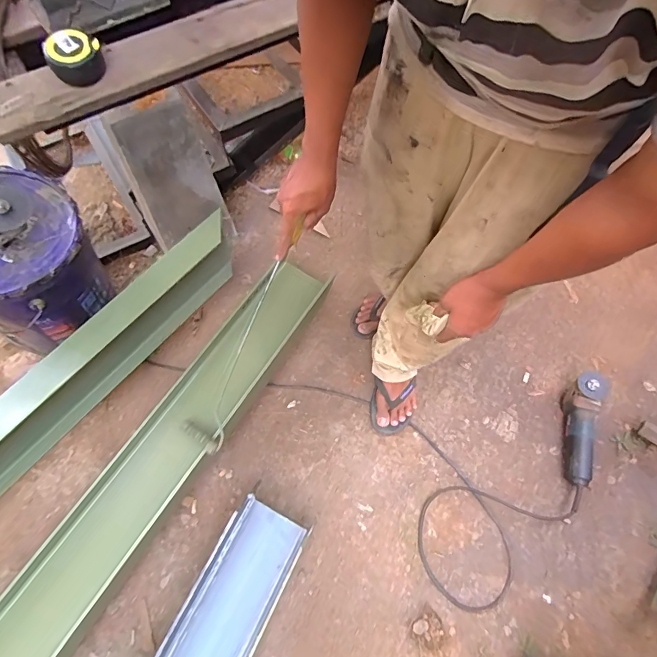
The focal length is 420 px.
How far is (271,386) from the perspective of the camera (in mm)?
1090

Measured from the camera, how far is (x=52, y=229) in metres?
0.866

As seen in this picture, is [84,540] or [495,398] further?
[495,398]

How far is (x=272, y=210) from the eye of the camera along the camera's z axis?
1.357 meters

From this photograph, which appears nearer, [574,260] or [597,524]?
[574,260]

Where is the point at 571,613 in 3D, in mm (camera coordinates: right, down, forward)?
(508, 596, 876)

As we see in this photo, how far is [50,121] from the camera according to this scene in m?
0.640

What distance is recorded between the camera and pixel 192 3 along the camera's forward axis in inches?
29.34

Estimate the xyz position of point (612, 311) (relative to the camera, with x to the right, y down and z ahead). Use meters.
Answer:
(0.838, -0.051, 1.239)

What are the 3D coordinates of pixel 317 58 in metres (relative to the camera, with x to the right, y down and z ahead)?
(-0.012, -0.316, 0.490)

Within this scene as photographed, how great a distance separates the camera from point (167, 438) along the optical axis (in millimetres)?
891

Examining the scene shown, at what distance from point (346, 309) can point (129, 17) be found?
0.802 metres

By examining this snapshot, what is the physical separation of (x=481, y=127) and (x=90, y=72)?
60.3cm

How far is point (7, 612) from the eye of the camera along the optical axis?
2.498ft

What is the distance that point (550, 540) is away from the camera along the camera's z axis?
37.10 inches

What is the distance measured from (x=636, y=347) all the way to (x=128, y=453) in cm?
134.0

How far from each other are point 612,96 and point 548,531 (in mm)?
964

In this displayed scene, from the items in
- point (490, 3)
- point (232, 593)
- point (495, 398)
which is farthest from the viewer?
point (495, 398)

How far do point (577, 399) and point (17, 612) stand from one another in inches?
49.17

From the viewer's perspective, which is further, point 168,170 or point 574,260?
point 168,170

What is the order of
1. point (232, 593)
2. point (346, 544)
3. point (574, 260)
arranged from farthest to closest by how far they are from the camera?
point (346, 544), point (232, 593), point (574, 260)

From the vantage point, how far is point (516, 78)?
0.874 ft

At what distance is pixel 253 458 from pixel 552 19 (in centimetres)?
98.7
